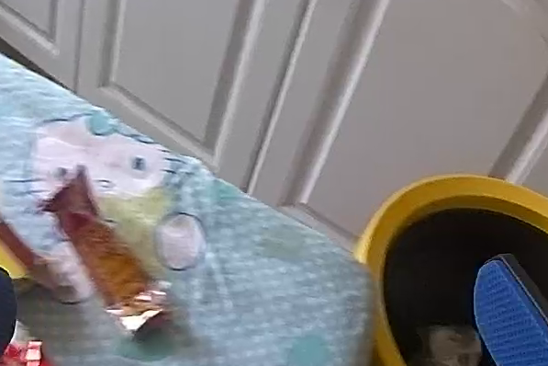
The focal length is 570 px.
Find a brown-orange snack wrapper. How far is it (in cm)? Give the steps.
Pixel: (134, 296)
Edge pixels: (61, 188), (153, 324)
Size in the image = sqrt((153 - 61)^2 + (324 - 188)^2) = 164 px
Real size: about 7.1 cm
Depth = focal length * real size / size in the image = 570 * 7.1 / 164 = 24.7 cm
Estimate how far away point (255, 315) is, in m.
0.249
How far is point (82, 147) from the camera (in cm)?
30.3
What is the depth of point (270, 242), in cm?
28.2
